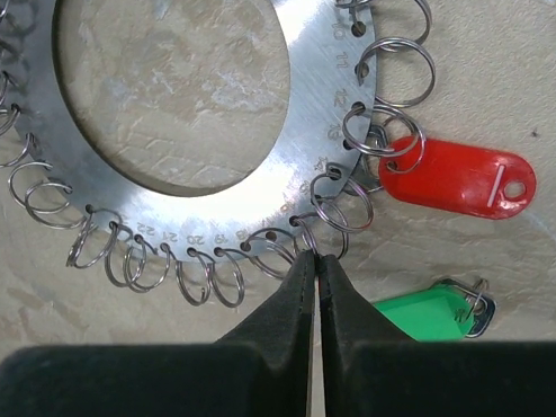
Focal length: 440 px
If only the right half of the picture were kept, would the red key at x=467, y=179 be cropped out?
(A) yes
(B) no
Answer: B
Sideways bump of the green key at x=453, y=311 with the gripper: leading edge is right or left, camera view?
(A) left
(B) right
Answer: B
Suppose a robot drags the red key at x=467, y=179 a little to the left. Relative to the image, is that away from the centre or toward the centre?
(A) toward the centre
(B) away from the centre
Answer: A
